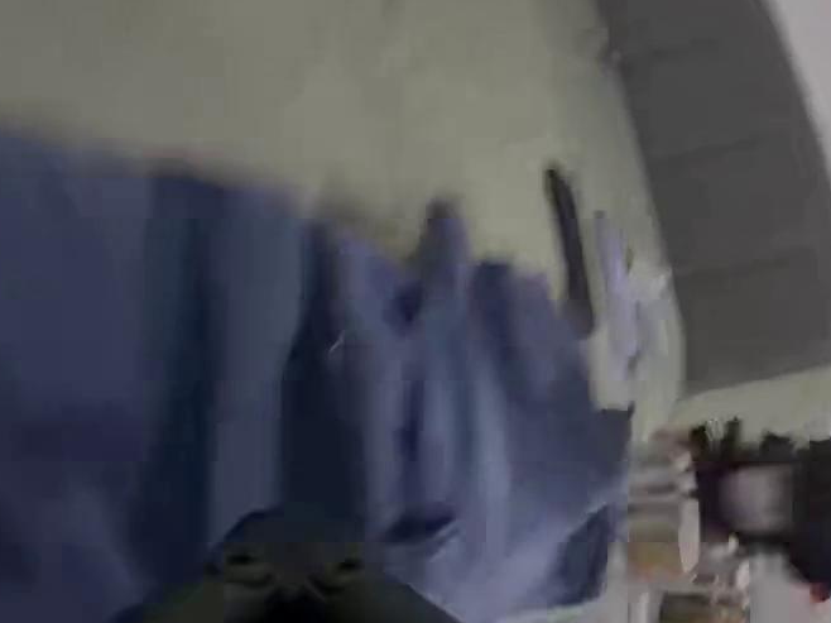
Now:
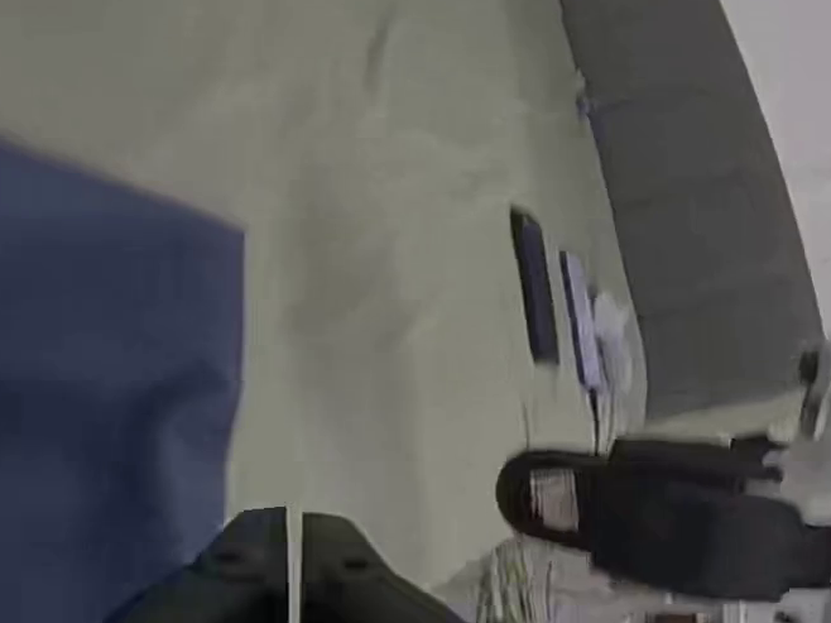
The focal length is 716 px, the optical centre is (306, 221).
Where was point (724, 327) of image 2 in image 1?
[762, 295]
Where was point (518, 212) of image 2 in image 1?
[551, 173]
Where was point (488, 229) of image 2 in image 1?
[519, 190]
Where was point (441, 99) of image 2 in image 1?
[468, 37]
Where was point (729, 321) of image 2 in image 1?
[767, 289]
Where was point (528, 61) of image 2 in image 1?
[552, 9]
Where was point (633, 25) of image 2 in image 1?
out of view
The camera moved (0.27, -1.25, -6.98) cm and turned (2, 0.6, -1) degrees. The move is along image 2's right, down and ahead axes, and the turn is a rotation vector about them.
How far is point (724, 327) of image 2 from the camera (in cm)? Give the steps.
Same point in image 1: (762, 295)
Lens distortion: too large to triangulate
Depth by eye ≈ 90.8 cm
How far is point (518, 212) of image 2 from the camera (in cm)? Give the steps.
Same point in image 1: (551, 173)
Lens distortion: too large to triangulate
Depth by eye ≈ 67.6 cm
